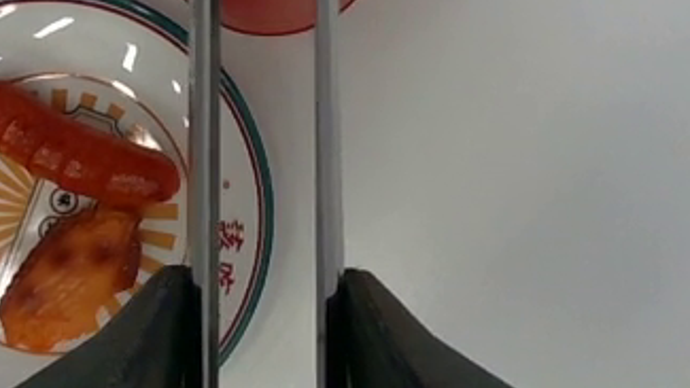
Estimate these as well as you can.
Does the left side of the frame lie nearer to the sausage than the right side does?
Answer: yes
Suppose a grasp at the current spot misses the sausage. Seen from the camera, which side of the empty grasp is the sausage on, left or right?
Answer: left
